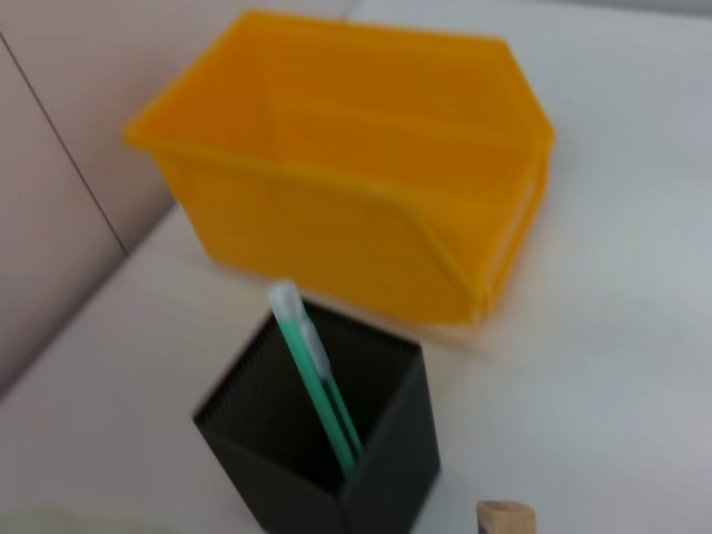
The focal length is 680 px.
Prompt: What depth does the camera see the point at <324, 86> at in cm?
Response: The point at <324, 86> sits about 46.7 centimeters away.

Prompt: whether the point at <382, 279> is farther from the viewer than the point at <151, 27>
(yes/no)
Response: No.

Prompt: Compute the depth of the point at <48, 246> in camera coordinates. I need it in cm.
Response: The camera is 45.9 centimeters from the point at <48, 246>.

Prompt: What distance separates the point at <184, 253> from the camera in cm?
Response: Around 49.5 centimeters.

Prompt: Distance between the point at <38, 510> and the point at <151, 27> please
I need it in cm.
Response: Straight line: 32.3 centimeters.

Prompt: Could you tell me how far apart the point at <48, 246> and the point at <386, 288> really are in cm?
Response: 23.3 centimeters or so.

